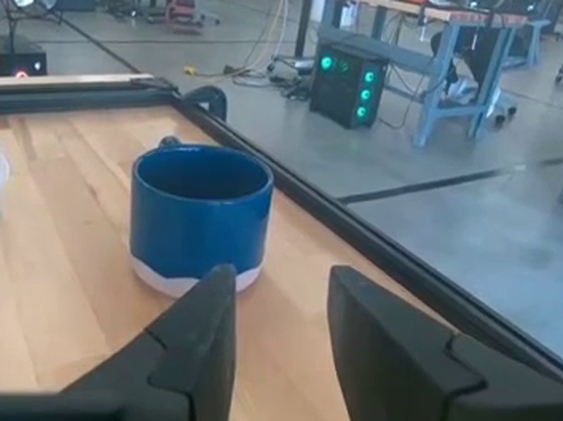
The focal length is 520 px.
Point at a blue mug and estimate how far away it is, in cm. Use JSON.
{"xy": [203, 184], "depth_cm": 41.3}
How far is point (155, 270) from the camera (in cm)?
36.2
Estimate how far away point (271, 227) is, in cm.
47.5
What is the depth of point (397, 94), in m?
3.54
